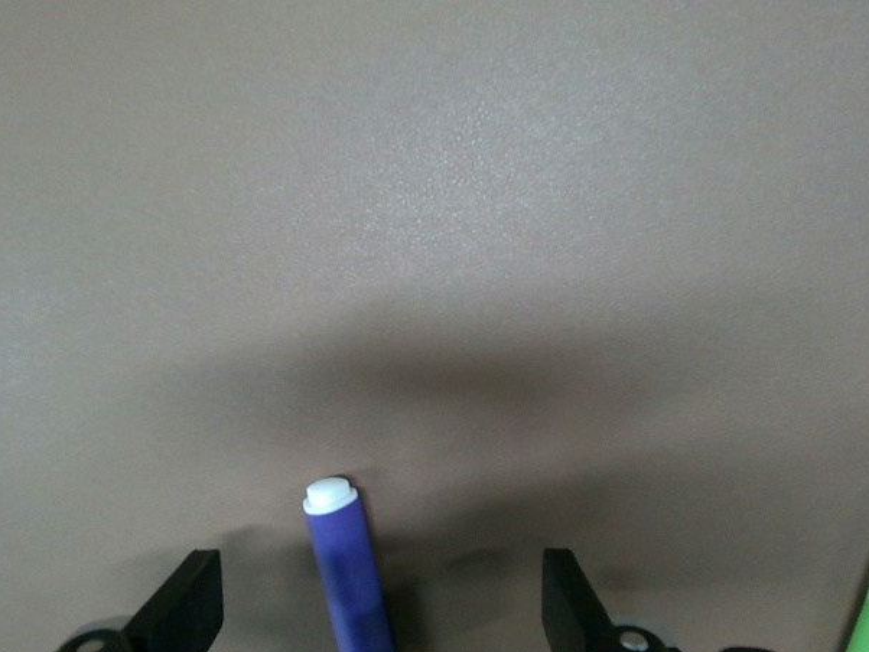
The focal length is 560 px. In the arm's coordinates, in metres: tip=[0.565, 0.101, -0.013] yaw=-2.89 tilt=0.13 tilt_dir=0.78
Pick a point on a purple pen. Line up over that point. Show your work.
Purple pen: at (351, 589)
Where the gripper would land: (382, 563)
Offset right in the image ≈ -0.006 m
Offset up in the image ≈ 0.000 m
Image right, in the arm's axes = (cos(yaw), sin(yaw)) = (cos(-2.89), sin(-2.89)) = (-0.969, -0.249)
Image up, in the arm's axes = (-sin(yaw), cos(yaw)) = (0.249, -0.969)
Move = offset right × image right + offset up × image up = -0.006 × (-0.969, -0.249) + 0.000 × (0.249, -0.969) = (0.006, 0.001) m
New position = tip + move = (0.565, 0.101) + (0.006, 0.001) = (0.571, 0.102) m
Length of the move = √(0.006² + 0.001²) = 0.006 m
Lined up before the move (within 0.02 m)? 0.006 < 0.02, so yes
